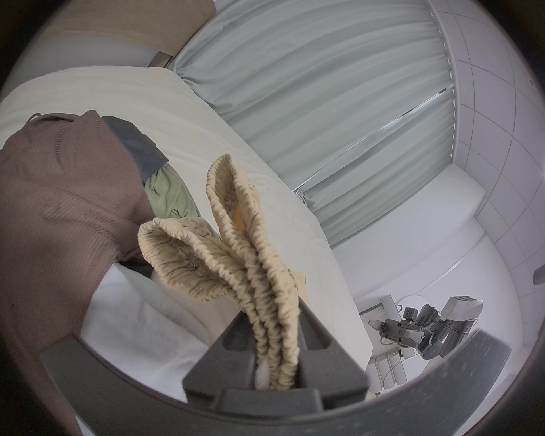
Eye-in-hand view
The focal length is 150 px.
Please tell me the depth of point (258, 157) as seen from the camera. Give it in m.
1.07 m
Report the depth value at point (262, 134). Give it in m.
1.03 m
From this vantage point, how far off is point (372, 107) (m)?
0.90 m
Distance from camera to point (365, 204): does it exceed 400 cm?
no
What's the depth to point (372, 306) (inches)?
70 in
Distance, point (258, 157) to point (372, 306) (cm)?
257 cm
